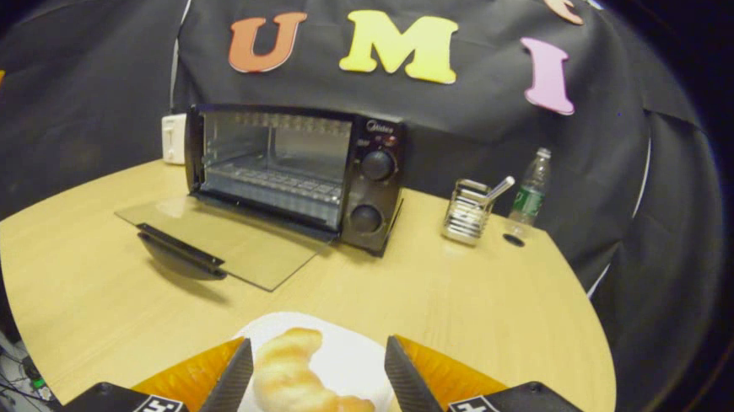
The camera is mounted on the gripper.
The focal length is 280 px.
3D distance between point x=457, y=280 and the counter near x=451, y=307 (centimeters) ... 7.0
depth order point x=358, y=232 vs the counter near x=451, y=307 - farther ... point x=358, y=232
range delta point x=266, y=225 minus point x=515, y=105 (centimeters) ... -27.9
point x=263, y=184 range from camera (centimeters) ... 45.2
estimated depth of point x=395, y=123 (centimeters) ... 30.1
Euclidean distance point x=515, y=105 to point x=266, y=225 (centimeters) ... 78.8
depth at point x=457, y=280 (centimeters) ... 35.5
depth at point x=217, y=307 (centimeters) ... 21.6
